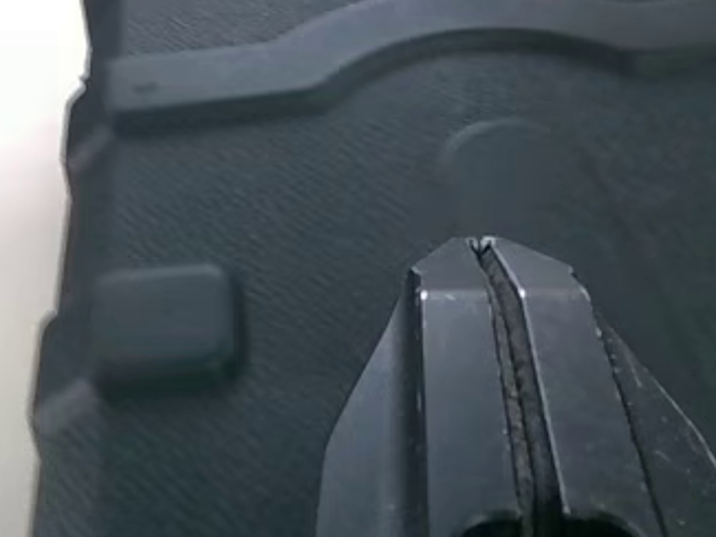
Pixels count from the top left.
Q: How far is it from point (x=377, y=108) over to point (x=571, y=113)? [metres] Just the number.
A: 0.029
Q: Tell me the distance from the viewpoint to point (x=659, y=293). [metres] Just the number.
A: 0.107
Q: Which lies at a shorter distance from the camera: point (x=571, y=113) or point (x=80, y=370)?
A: point (x=80, y=370)
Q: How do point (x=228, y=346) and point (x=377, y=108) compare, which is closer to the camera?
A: point (x=228, y=346)
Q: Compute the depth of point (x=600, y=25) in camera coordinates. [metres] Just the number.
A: 0.138
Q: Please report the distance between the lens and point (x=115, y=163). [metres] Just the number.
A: 0.125
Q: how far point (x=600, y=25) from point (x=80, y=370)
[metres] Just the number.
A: 0.094
